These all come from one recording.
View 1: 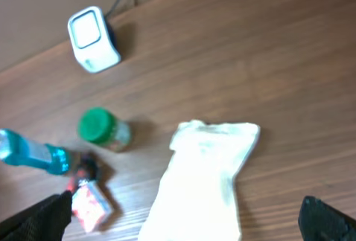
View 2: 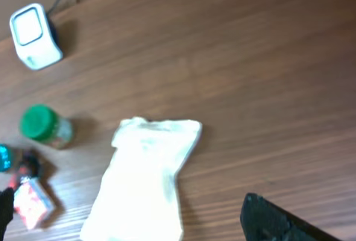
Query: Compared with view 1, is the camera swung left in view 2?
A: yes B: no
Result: B
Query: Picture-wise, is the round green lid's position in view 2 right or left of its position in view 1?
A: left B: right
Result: A
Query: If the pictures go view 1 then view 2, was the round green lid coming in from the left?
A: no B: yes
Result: A
